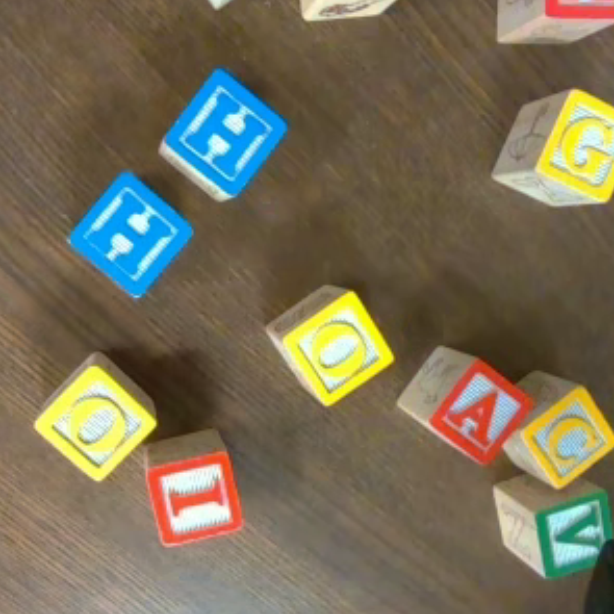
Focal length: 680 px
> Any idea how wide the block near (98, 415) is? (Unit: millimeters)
Just about 33 millimetres.
